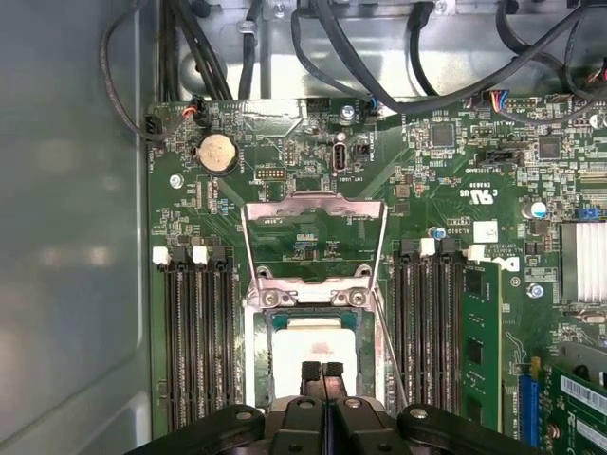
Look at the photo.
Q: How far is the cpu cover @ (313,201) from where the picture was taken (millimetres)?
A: 153 millimetres.
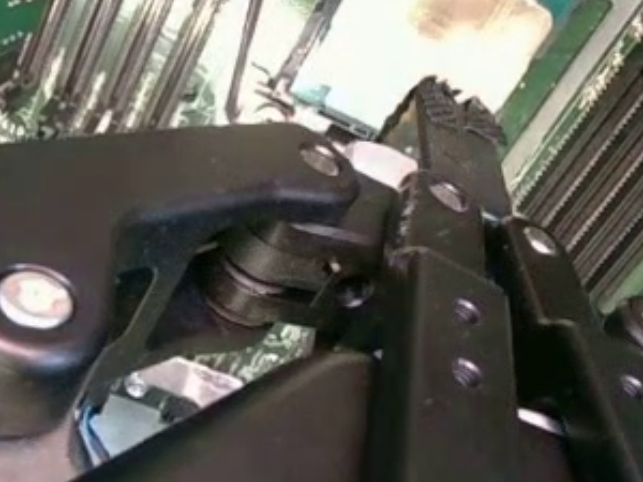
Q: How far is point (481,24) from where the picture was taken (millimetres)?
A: 180 millimetres.
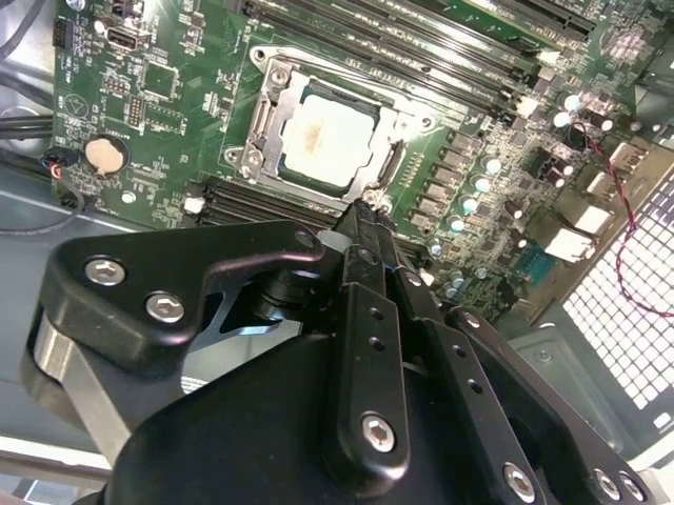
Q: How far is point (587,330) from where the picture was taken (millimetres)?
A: 229 millimetres.
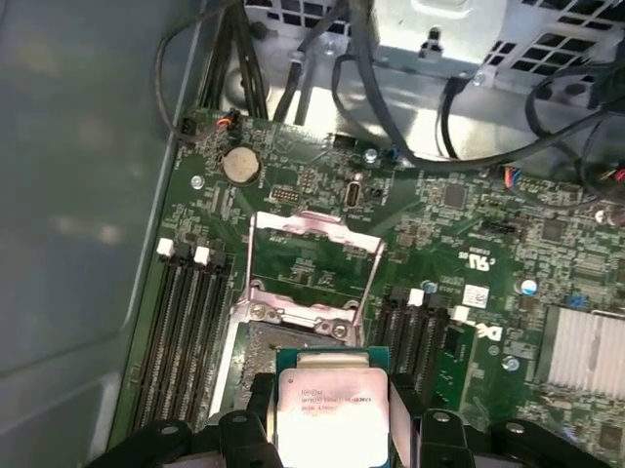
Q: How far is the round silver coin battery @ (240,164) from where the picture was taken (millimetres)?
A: 218 millimetres.
